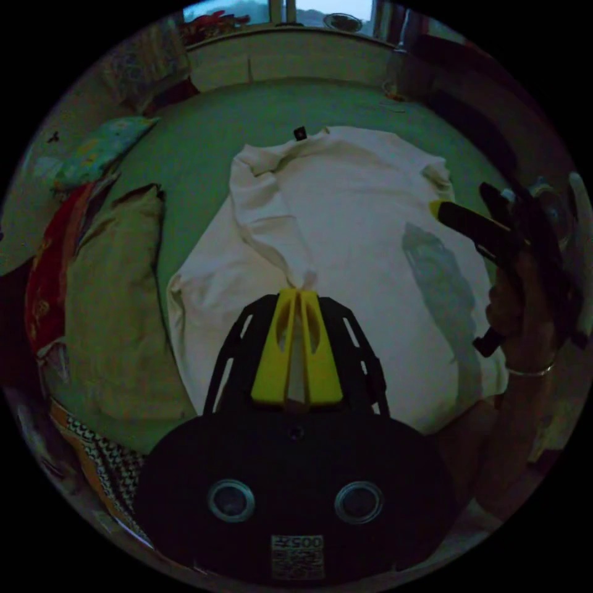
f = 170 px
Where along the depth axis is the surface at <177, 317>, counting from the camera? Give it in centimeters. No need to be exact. It's about 29 cm away.
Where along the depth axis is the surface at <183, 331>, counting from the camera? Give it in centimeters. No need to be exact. It's about 29 cm away.
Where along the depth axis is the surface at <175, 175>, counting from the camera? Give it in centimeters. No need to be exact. It's about 39 cm away.
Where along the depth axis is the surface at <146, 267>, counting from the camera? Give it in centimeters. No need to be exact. It's about 29 cm away.
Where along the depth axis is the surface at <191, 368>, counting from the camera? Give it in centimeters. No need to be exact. It's about 29 cm away.
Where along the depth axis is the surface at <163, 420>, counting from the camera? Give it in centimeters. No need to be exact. It's about 26 cm away.
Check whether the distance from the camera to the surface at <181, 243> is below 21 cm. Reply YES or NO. NO
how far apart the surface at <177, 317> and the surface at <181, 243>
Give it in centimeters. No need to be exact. It's about 17 cm.
